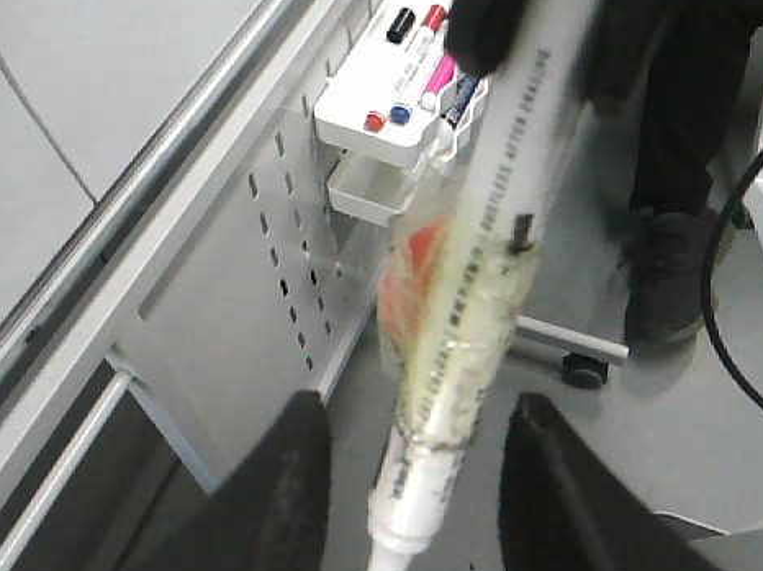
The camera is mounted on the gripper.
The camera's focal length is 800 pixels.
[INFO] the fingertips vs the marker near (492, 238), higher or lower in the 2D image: lower
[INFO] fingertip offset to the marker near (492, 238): 0.5 inches right, 1.0 inches up, 0.8 inches forward
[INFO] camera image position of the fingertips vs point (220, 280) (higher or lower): lower
